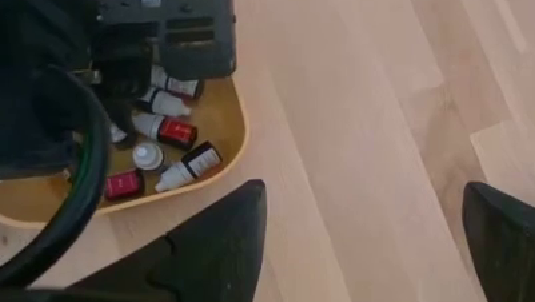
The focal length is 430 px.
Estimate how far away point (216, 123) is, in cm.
32.2
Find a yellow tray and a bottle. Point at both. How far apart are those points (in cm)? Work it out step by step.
Yellow tray: pixel (18, 202), depth ~ 23.9 cm
Bottle: pixel (202, 159), depth ~ 30.1 cm
Gap across the image ~ 8.7 cm
Depth gap = 30.1 - 23.9 = 6.2 cm
Straight-line distance = sqrt(gap across the image**2 + depth gap**2) = sqrt(8.7**2 + 6.2**2) = 10.7 cm
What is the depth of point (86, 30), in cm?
19.9
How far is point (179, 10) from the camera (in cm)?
20.5
